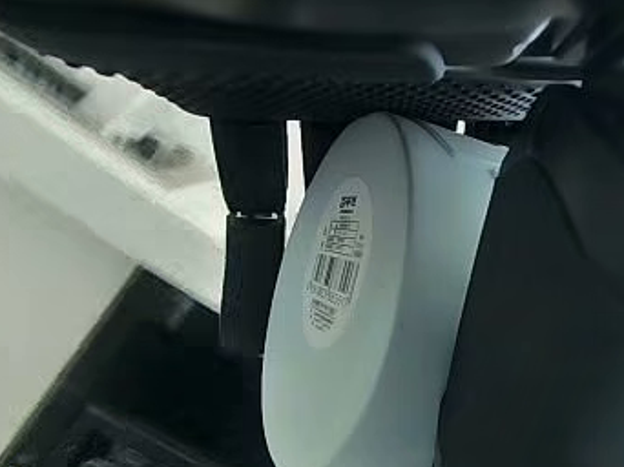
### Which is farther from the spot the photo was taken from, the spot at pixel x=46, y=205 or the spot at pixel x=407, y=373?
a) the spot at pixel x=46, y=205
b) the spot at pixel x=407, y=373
a

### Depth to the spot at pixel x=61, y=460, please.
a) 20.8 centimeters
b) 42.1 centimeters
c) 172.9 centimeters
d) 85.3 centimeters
b

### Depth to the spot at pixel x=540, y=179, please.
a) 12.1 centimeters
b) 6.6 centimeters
b

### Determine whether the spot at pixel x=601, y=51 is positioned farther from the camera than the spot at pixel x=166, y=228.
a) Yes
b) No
b

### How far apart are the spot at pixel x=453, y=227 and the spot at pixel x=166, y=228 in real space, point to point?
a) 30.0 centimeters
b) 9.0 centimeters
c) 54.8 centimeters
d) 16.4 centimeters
a

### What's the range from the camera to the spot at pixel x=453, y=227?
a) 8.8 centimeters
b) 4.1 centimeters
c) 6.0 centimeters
a

